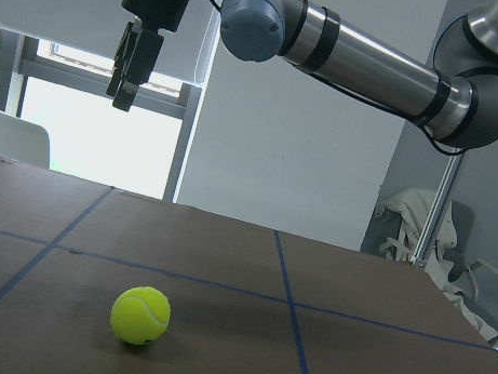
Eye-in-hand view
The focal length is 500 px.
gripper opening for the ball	67 millimeters
